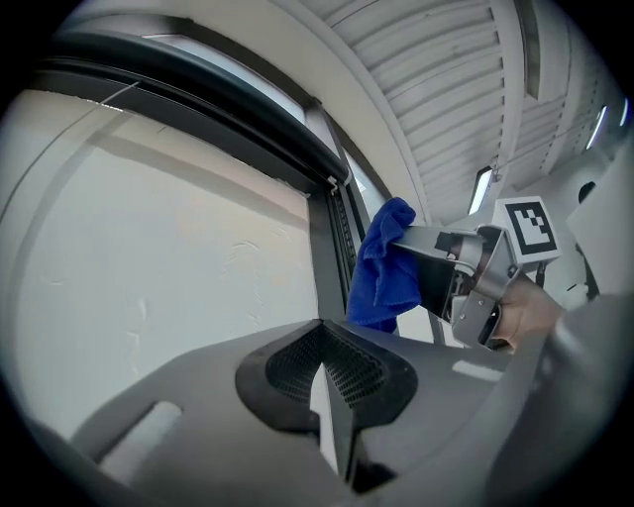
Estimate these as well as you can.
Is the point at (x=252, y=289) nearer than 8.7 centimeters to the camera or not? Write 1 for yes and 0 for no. 0
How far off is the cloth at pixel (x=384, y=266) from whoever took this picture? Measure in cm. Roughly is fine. Maybe 16 centimeters.
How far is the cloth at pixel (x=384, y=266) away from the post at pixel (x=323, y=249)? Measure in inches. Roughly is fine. Just about 5 inches.
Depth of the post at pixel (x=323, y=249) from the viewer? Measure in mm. The camera is 270 millimeters from the post at pixel (x=323, y=249).
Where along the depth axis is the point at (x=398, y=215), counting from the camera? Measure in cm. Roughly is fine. About 17 centimeters from the camera.
